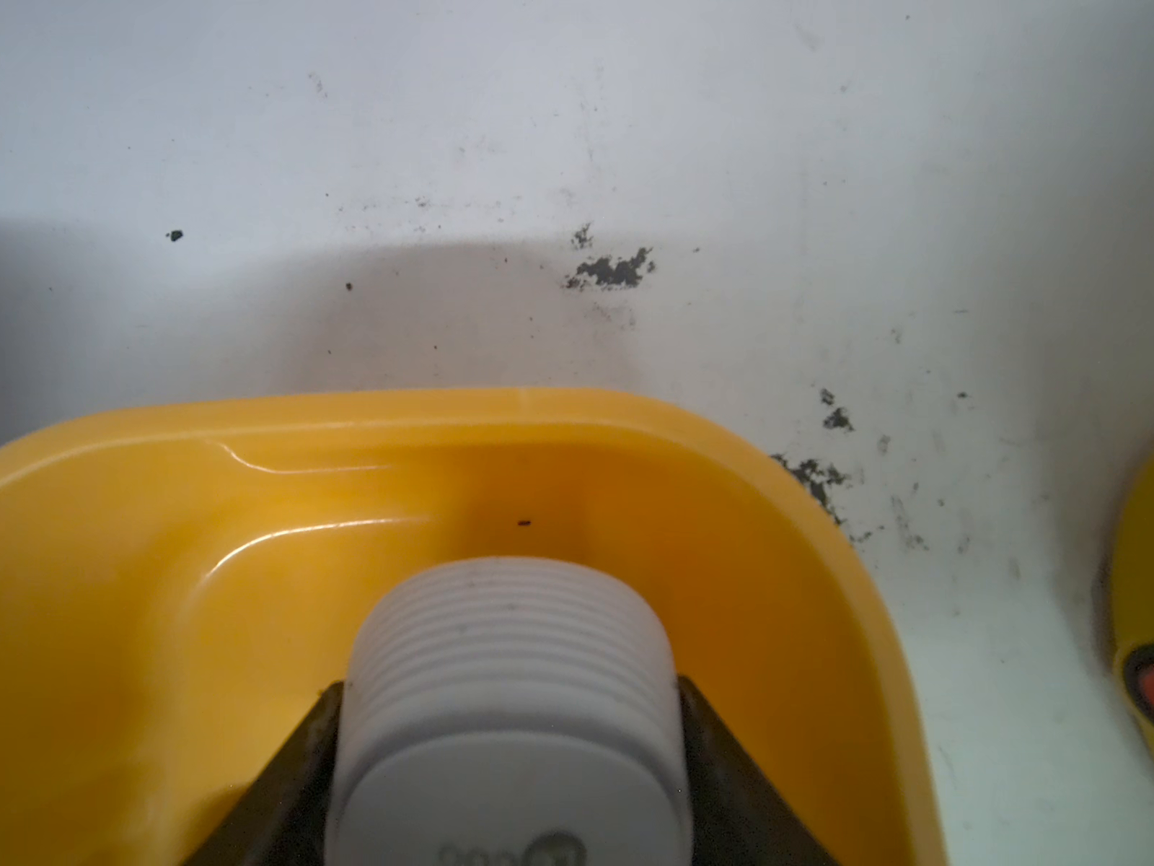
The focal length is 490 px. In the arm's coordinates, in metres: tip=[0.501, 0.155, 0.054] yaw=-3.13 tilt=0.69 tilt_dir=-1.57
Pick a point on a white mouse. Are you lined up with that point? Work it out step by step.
White mouse: pixel (509, 659)
Going straight down, the gripper lands at: (511, 704)
Gap right in the picture ≈ 0.000 m
Gap up in the picture ≈ 0.013 m
Picture right, in the arm's axes = (cos(yaw), sin(yaw)) = (cos(-3.13), sin(-3.13)) = (-1.000, -0.012)
Picture up, in the arm's axes = (-sin(yaw), cos(yaw)) = (0.012, -1.000)
Move = gap right × picture right + gap up × picture up = 0.000 × (-1.000, -0.012) + 0.013 × (0.012, -1.000) = (0.000, -0.013) m
New position = tip + move = (0.501, 0.155) + (0.000, -0.013) = (0.501, 0.142) m
Distance to move = √(0.000² + (-0.013)²) = 0.013 m
Lined up (within 0.02 m)? 0.013 < 0.02, so yes
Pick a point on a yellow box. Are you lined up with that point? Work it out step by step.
Yellow box: pixel (270, 419)
Going straight down, the gripper lands at: (511, 704)
Gap right in the picture ≈ -0.038 m
Gap up in the picture ≈ 0.046 m
Picture right, in the arm's axes = (cos(yaw), sin(yaw)) = (cos(-3.13), sin(-3.13)) = (-1.000, -0.012)
Picture up, in the arm's axes = (-sin(yaw), cos(yaw)) = (0.012, -1.000)
Move = gap right × picture right + gap up × picture up = -0.038 × (-1.000, -0.012) + 0.046 × (0.012, -1.000) = (0.039, -0.046) m
New position = tip + move = (0.501, 0.155) + (0.039, -0.046) = (0.540, 0.109) m
Distance to move = √(0.039² + (-0.046)²) = 0.060 m
Lined up (within 0.02 m)? 0.060 ≥ 0.02, so no
